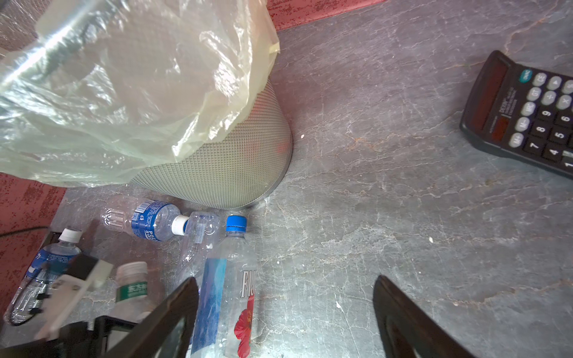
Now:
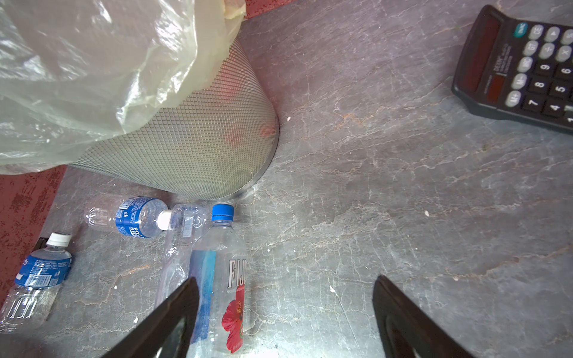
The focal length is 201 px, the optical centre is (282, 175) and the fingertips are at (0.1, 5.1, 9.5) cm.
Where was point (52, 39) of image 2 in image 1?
[135, 90]
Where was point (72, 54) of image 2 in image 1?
[149, 101]
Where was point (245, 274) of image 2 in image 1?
[255, 284]
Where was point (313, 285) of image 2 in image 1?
[320, 299]
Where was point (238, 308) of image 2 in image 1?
[248, 317]
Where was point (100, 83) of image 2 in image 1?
[166, 124]
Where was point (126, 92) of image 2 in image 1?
[183, 131]
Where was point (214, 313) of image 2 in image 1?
[223, 319]
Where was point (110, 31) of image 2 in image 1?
[178, 80]
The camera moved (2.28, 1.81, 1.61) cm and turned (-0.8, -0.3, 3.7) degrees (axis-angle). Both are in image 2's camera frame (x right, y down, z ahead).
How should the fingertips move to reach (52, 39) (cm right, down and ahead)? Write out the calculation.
In image 1: (135, 90)
Lens distortion: small
Without the rotation = (135, 90) rotated by (0.8, 0.3, -3.7) degrees = (131, 97)
Shift in x = 131 − 52 = 79 px
Pixels from centre = 131 − 282 = -151 px
Depth = (focal length × move right − pixels from centre × move ahead) / shift = (201 × 2.28 − (-151) × 1.61) / 79 = (458.28 − (-243.11)) / 79 = 701.39 / 79 = 8.9 cm
Right of the camera ≈ -10.2 cm
Down from the camera ≈ -5.6 cm
From the fingertips = (right, down, depth) − fingertips = (-10.2, -5.6, 8.9) − (0.1, 5.1, 9.5) = (-10.3, -10.7, -0.6) cm
Between the fingers? no
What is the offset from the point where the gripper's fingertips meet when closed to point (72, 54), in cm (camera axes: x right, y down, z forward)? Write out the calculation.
In image 1: (149, 101)
Lens distortion: small
Without the rotation = (149, 101) rotated by (0.8, 0.3, -3.7) degrees = (145, 107)
Shift in x = 145 − 72 = 73 px
Pixels from centre = 145 − 282 = -137 px
Depth = (focal length × move right − pixels from centre × move ahead) / shift = (201 × 2.28 − (-137) × 1.61) / 73 = (458.28 − (-220.57)) / 73 = 678.85 / 73 = 9.3 cm
Right of the camera ≈ -9.8 cm
Down from the camera ≈ -5.2 cm
From the fingertips = (right, down, depth) − fingertips = (-9.8, -5.2, 9.3) − (0.1, 5.1, 9.5) = (-9.9, -10.3, -0.2) cm
Between the fingers? no
